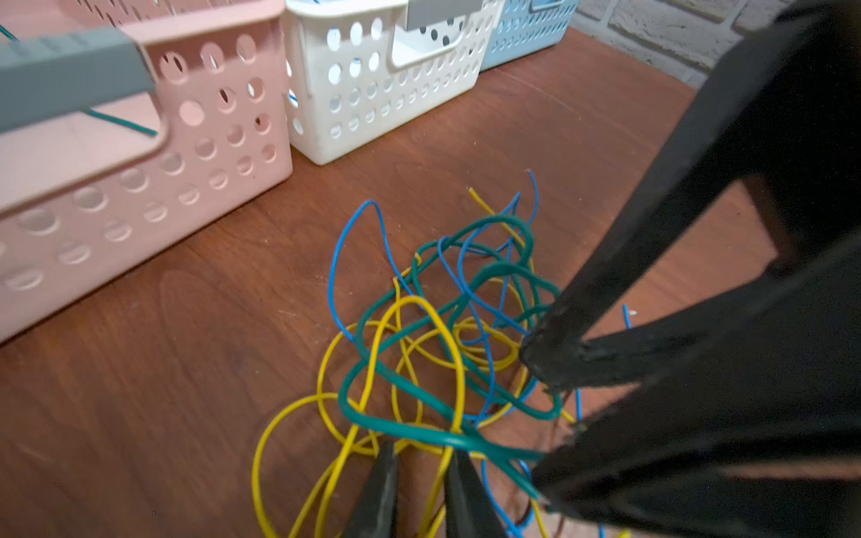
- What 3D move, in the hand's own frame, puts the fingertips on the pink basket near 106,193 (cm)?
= left: 11.6; up: 6.4; forward: 4.8
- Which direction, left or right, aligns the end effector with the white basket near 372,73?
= left
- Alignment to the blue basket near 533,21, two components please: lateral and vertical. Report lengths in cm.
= right: 11.6; up: 16.9
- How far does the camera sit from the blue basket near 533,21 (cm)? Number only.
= 31.9
